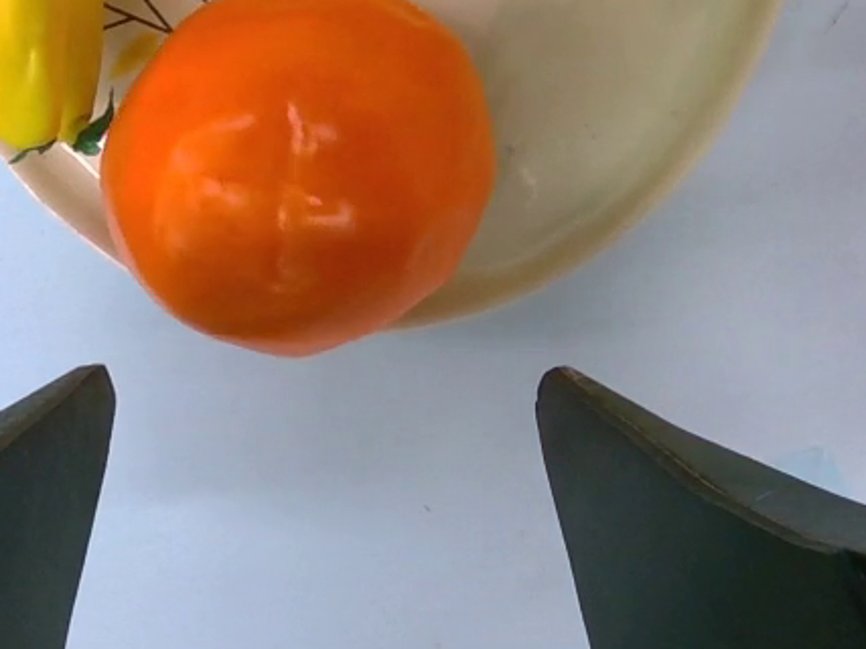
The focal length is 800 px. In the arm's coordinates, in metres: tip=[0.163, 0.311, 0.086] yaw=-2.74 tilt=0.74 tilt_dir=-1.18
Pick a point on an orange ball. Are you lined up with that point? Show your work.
Orange ball: pixel (297, 161)
Where the gripper would land if lowered vertically: (318, 351)
Gap right in the picture ≈ -0.003 m
Gap up in the picture ≈ 0.038 m
Picture right, in the arm's axes = (cos(yaw), sin(yaw)) = (cos(-2.74), sin(-2.74)) = (-0.920, -0.391)
Picture up, in the arm's axes = (-sin(yaw), cos(yaw)) = (0.391, -0.920)
Move = gap right × picture right + gap up × picture up = -0.003 × (-0.920, -0.391) + 0.038 × (0.391, -0.920) = (0.018, -0.034) m
Target = tip + move = (0.163, 0.311) + (0.018, -0.034) = (0.181, 0.277) m
Distance to move = √(0.018² + (-0.034)²) = 0.038 m
Lined up (within 0.02 m)? 0.038 ≥ 0.02, so no
